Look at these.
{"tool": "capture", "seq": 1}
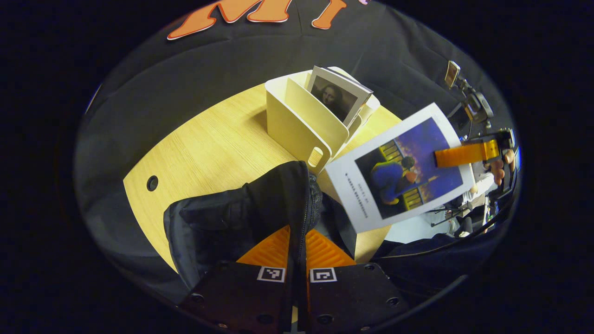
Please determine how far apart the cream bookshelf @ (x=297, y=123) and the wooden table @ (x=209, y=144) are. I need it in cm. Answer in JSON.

{"answer_cm": 28.9}

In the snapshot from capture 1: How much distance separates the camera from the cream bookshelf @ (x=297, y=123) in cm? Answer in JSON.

{"answer_cm": 29.8}

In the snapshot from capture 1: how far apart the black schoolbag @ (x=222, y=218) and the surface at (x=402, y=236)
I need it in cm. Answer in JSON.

{"answer_cm": 154.5}

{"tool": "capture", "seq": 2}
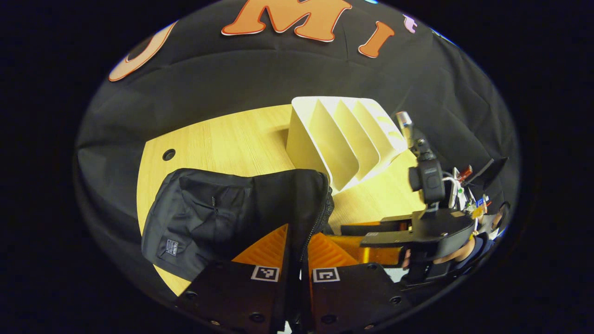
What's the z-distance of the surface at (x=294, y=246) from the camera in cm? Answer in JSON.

{"answer_cm": 10.5}

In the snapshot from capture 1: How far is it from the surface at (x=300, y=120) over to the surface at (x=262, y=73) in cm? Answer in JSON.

{"answer_cm": 41.9}

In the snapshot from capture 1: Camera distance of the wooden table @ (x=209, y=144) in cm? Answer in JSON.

{"answer_cm": 39.5}

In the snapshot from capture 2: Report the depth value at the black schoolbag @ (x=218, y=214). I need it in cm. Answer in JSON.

{"answer_cm": 26.2}

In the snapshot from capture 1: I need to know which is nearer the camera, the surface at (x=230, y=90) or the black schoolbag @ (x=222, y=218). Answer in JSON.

{"answer": "black schoolbag @ (x=222, y=218)"}

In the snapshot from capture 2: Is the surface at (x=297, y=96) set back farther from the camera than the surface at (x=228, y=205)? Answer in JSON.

{"answer": true}

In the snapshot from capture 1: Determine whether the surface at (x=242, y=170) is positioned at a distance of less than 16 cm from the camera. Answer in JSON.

{"answer": false}

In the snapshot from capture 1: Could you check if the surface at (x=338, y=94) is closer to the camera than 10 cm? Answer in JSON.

{"answer": false}

